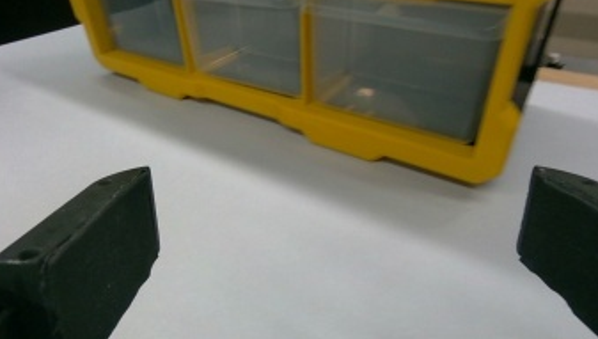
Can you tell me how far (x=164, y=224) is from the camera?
0.219 meters

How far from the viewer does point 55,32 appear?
1.771ft

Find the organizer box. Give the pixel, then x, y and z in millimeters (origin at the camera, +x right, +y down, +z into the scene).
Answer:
[309, 41], at (7, -84, 252)

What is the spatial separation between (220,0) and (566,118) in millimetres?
280

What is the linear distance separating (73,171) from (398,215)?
21.7 centimetres

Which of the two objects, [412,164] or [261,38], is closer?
[412,164]

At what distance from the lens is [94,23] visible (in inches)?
14.61

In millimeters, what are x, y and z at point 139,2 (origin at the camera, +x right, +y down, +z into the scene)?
(-139, -146, 332)

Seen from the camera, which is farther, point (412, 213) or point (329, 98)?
point (329, 98)

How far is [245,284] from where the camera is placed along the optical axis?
18.5 centimetres

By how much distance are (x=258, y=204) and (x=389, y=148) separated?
0.090 m

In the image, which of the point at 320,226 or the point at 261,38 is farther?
the point at 261,38

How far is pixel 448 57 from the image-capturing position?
0.686 ft

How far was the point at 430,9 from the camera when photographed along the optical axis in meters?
0.192

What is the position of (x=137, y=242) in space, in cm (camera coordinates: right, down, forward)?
(-3.6, 1.6, 8.6)

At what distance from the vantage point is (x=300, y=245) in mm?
203

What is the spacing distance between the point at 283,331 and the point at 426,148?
134 mm

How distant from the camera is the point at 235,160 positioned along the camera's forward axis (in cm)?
26.8
